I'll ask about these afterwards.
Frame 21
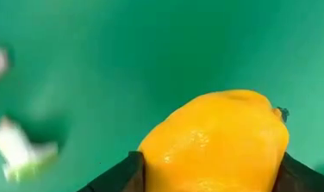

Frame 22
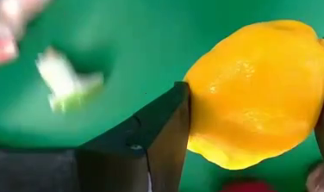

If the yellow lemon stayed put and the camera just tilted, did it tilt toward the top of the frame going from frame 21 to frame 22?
No
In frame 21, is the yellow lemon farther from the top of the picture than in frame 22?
Yes
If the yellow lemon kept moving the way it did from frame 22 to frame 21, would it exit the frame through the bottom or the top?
The bottom
